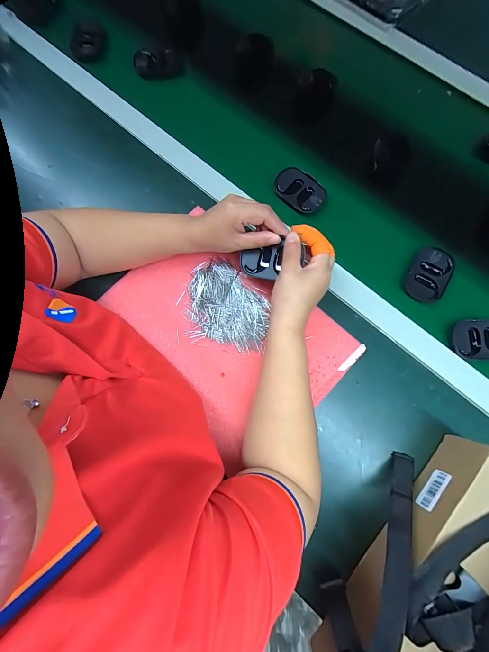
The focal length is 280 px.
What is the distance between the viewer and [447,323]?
0.418 meters

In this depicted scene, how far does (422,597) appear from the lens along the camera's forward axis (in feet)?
0.891

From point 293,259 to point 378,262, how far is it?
6.85 inches

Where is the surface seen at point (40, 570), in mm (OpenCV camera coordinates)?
(-96, 114, 132)

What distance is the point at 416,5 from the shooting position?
0.535 m

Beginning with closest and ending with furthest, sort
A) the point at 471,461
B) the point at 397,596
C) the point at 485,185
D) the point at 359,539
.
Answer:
the point at 397,596 < the point at 471,461 < the point at 359,539 < the point at 485,185

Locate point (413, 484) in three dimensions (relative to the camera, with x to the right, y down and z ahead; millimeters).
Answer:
(217, 204, 362)

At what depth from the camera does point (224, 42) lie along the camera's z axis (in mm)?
609

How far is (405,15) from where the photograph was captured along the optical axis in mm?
519

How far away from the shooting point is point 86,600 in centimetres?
12.3

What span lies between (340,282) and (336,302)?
0.104 ft

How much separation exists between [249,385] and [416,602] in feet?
0.905

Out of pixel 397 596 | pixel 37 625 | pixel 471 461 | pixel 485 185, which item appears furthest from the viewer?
pixel 485 185

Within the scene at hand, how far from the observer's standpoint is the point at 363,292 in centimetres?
43.0

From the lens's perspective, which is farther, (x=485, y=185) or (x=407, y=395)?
(x=485, y=185)

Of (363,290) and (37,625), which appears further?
(363,290)

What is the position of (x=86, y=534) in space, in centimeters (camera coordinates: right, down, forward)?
(-8.5, 11.2, 15.1)

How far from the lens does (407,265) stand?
43.7 centimetres

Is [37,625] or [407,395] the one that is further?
[407,395]

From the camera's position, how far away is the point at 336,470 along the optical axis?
389mm

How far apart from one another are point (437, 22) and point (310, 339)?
77.6 cm

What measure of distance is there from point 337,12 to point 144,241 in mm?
634

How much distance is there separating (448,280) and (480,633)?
0.413 m
